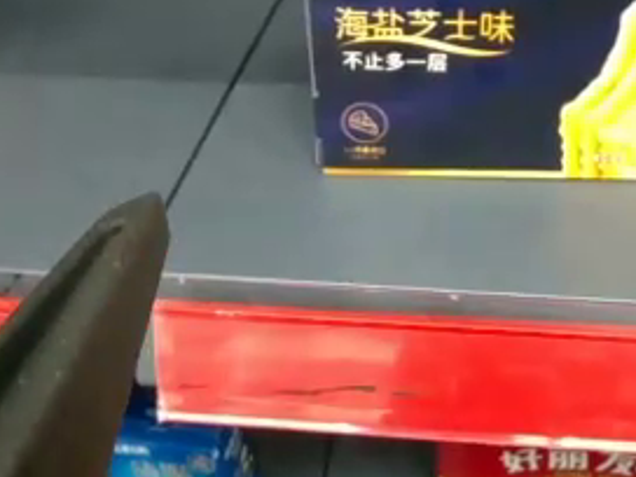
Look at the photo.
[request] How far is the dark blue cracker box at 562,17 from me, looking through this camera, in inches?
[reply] 10.3 inches.
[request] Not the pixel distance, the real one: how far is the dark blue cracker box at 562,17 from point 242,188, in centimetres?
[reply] 13.7 centimetres.
